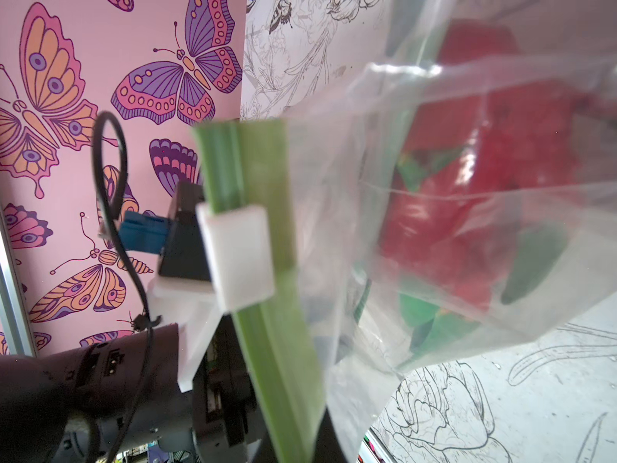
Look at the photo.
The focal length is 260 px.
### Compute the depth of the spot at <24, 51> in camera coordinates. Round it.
37 cm

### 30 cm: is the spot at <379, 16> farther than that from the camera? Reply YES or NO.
NO

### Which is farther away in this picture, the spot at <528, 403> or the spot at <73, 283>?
The spot at <73, 283>

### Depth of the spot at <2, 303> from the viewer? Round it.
44 cm

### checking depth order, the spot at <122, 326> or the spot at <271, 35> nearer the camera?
The spot at <271, 35>

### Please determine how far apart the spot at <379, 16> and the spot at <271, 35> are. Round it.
21 cm

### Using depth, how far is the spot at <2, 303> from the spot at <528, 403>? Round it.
73 cm

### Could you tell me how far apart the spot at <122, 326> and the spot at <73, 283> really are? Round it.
15 cm

